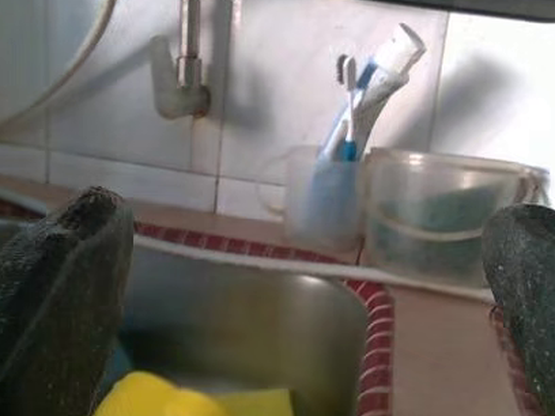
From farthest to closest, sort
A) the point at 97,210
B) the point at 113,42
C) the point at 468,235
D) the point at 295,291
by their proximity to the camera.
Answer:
the point at 113,42, the point at 295,291, the point at 468,235, the point at 97,210

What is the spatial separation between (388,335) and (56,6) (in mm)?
432

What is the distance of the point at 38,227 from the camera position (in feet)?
0.248

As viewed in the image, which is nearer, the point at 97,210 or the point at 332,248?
the point at 97,210

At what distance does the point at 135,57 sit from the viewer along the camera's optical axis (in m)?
0.514

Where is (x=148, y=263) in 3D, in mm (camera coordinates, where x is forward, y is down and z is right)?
(461, 46, -109)

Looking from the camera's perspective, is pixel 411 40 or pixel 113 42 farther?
pixel 113 42

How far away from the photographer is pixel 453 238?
1.233 ft

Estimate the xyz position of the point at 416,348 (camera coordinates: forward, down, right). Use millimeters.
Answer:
(323, 82, 81)

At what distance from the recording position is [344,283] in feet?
1.363

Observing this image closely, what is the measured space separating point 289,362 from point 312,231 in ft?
0.355

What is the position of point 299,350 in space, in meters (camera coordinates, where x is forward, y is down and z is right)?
(0.443, 0.113, 0.017)

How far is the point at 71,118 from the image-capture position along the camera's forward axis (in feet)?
1.782

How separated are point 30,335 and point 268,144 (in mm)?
455

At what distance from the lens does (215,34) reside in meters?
0.493

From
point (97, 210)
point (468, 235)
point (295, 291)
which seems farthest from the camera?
point (295, 291)

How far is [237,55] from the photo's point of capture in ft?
1.620

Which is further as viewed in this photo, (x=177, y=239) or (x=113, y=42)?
(x=113, y=42)

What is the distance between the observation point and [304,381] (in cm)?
44.5

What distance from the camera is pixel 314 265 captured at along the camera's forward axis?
0.424 metres

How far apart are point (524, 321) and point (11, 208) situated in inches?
19.45

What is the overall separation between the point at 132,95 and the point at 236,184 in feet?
0.434
